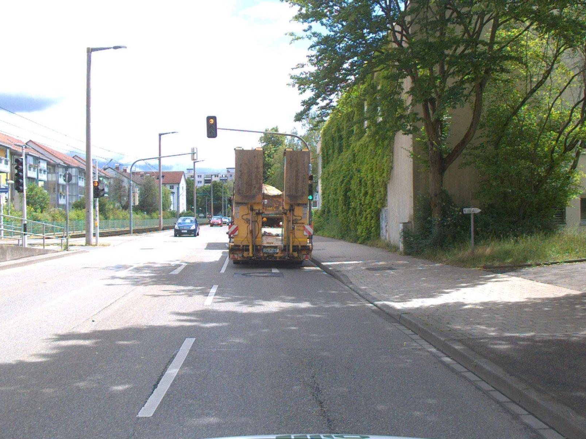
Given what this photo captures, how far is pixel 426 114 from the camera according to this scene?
1908cm

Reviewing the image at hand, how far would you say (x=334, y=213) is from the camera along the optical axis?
4058cm

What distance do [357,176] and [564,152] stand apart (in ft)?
42.2

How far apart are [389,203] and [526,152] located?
7131 mm

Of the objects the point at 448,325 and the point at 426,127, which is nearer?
the point at 448,325

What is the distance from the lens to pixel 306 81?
19807 mm

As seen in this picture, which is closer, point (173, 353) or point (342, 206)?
point (173, 353)

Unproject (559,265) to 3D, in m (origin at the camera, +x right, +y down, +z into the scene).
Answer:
(6.09, 1.00, 13.55)

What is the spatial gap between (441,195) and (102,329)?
13751 mm

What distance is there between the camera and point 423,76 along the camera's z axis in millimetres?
15997

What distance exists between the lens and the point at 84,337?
7.63 m

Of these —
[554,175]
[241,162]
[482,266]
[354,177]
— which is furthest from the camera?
[354,177]

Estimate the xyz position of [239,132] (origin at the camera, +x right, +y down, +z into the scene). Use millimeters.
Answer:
(-2725, -4207, 29959)

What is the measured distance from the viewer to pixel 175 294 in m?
12.0

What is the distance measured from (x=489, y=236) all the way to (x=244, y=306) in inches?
424

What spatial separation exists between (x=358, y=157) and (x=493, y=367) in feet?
89.6

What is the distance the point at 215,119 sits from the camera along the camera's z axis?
96.7 feet

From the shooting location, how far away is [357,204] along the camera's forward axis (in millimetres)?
30249

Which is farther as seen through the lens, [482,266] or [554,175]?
[554,175]

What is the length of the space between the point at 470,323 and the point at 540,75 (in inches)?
617

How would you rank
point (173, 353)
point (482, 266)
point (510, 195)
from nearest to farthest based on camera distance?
point (173, 353) → point (482, 266) → point (510, 195)

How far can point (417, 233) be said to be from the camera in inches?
791

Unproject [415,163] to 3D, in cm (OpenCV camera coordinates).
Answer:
(432, -188, 2081)
